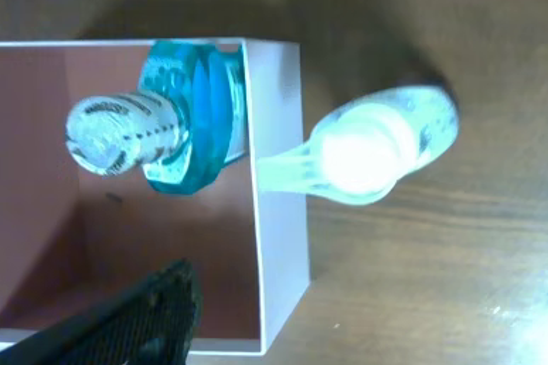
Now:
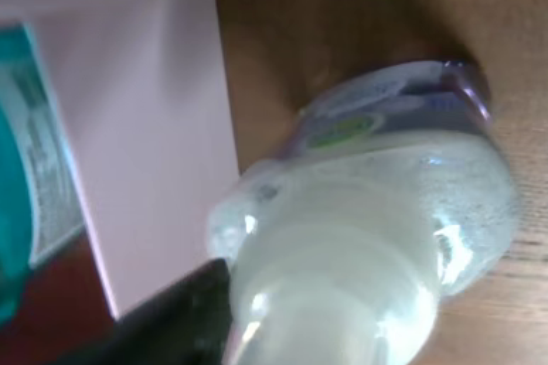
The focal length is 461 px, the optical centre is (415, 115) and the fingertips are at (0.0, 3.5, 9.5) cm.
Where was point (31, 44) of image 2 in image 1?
[244, 54]
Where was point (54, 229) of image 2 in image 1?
[236, 147]
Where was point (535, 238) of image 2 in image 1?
[494, 200]
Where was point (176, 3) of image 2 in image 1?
[285, 50]
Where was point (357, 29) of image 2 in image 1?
[378, 66]
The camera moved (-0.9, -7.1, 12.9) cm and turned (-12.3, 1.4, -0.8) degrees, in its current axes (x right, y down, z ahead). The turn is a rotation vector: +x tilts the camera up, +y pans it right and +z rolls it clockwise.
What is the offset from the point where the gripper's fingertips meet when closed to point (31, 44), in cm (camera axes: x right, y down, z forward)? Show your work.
Same point in image 1: (244, 54)
Lens distortion: small
Corrected for the turn = (244, 54) rotated by (12.3, -1.4, 0.8) degrees = (223, -55)
Disparity in x = 223 - 31 = 192 px
Pixels from centre = 223 - 415 = -192 px
Depth = (focal length * move right - pixels from centre * move ahead) / disparity = (461 * (-0.9) - (-192) * 12.9) / 192 = (-414.9 - (-2476.8)) / 192 = 2061.9 / 192 = 10.7 cm
Right of the camera = (x - centre x) * depth / focal length = (31 - 415) * 10.7 / 461 = -8.9 cm
Down from the camera = (y - centre y) * depth / focal length = (44 - 115) * 10.7 / 461 = -1.6 cm
Offset = (right, down, depth) - fingertips = (-8.9, -1.6, 10.7) - (0.0, 3.5, 9.5) = (-8.9, -5.1, 1.2) cm
Would closing now pinch that exact spot? no
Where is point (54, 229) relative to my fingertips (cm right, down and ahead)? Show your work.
Same point in image 1: (236, 147)
Lens distortion: small
Corrected for the turn = (236, 147) rotated by (12.3, -1.4, 0.8) degrees = (221, 45)
Disparity in y = 45 - 229 = -184 px
Pixels from centre = 45 - 115 = -70 px
Depth = (focal length * move down - pixels from centre * move ahead) / disparity = (461 * (-7.1) - (-70) * 12.9) / (-184) = (-3273.1 - (-903)) / (-184) = -2370.1 / (-184) = 12.9 cm
Right of the camera = (x - centre x) * depth / focal length = (54 - 415) * 12.9 / 461 = -10.1 cm
Down from the camera = (y - centre y) * depth / focal length = (229 - 115) * 12.9 / 461 = 3.2 cm
Offset = (right, down, depth) - fingertips = (-10.1, 3.2, 12.9) - (0.0, 3.5, 9.5) = (-10.1, -0.3, 3.4) cm
Would closing now pinch that exact spot? no
